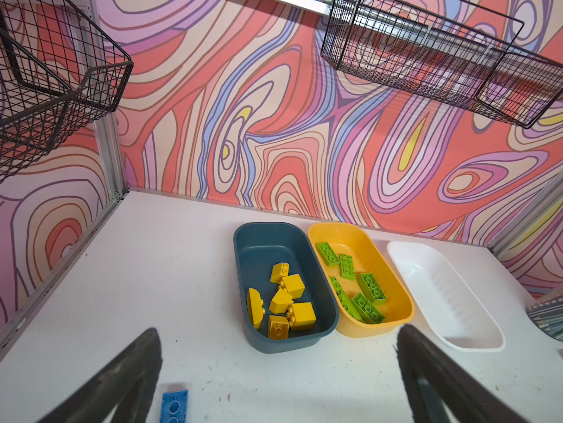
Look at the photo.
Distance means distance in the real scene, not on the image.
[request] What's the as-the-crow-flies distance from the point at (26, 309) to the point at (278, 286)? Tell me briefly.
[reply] Best guess: 0.444 metres.
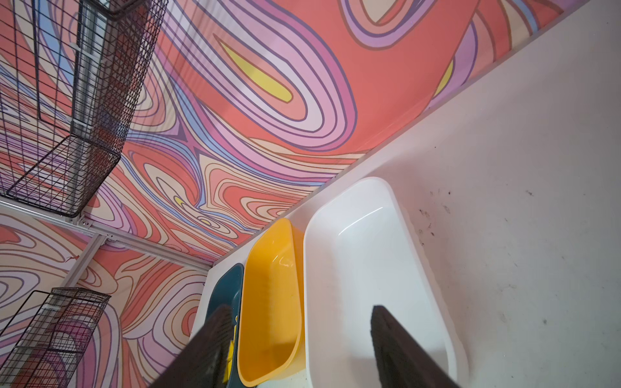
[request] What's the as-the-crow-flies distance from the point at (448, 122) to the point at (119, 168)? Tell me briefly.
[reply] Best guess: 0.723 metres.
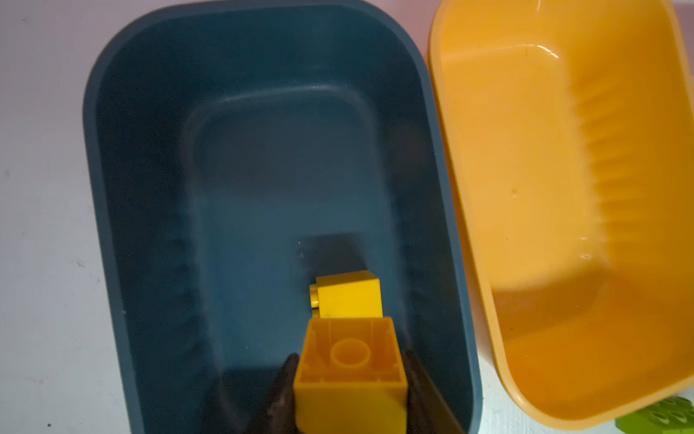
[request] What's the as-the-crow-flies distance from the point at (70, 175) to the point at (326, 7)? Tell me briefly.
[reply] Best guess: 0.189 metres.
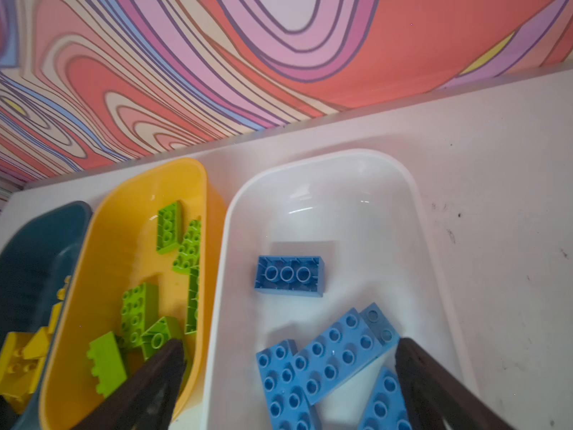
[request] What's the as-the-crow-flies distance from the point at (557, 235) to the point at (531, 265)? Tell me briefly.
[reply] Best guess: 0.033 metres.
